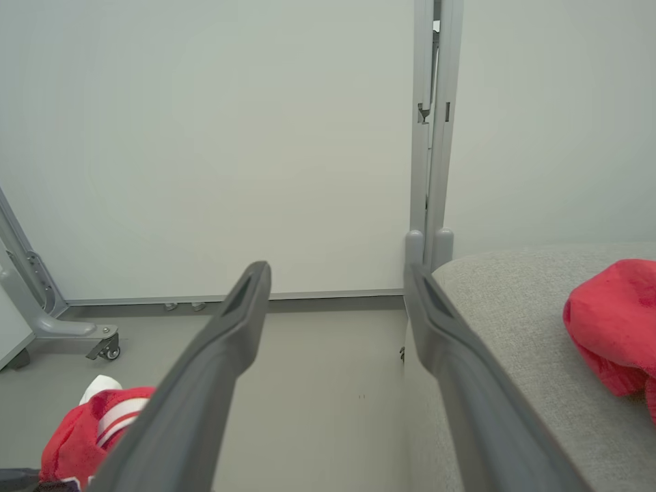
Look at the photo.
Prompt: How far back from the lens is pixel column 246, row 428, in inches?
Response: The depth is 23.9 in.

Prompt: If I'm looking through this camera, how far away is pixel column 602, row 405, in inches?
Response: Estimated at 8.8 in.

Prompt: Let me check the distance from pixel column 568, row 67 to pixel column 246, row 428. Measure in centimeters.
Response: 86.4 cm or so.

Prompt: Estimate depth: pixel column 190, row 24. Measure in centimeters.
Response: I'd estimate 57.1 cm.

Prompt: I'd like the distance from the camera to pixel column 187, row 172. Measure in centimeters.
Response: I'd estimate 70.2 cm.

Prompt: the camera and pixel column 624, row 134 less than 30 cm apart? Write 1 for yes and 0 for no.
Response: 0

